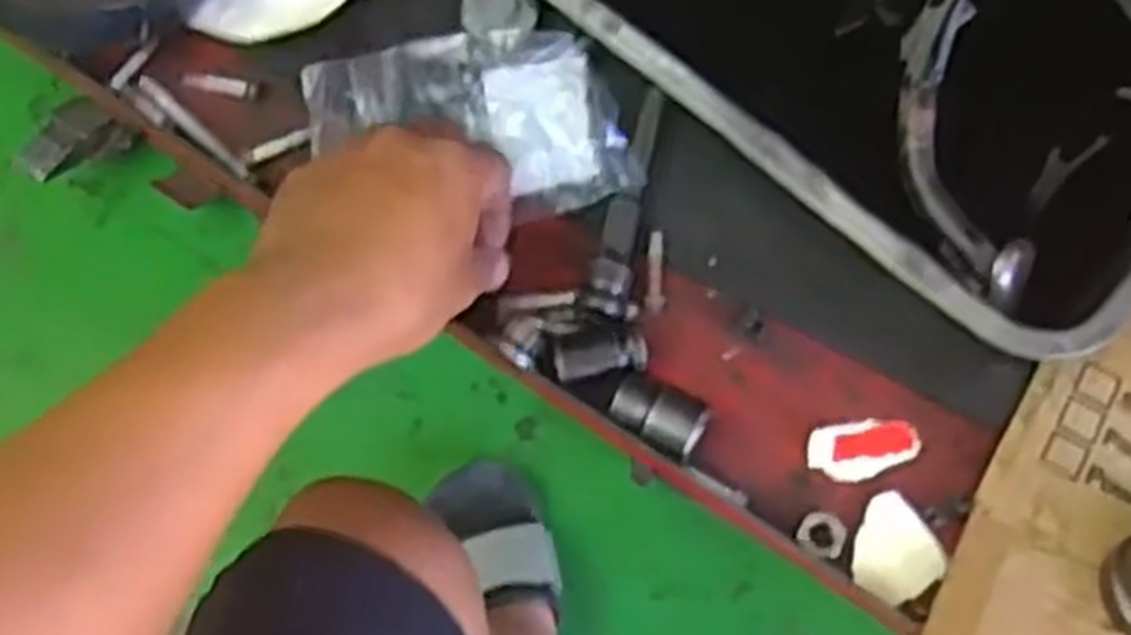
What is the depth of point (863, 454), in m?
0.513
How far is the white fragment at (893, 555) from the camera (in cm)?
50.3
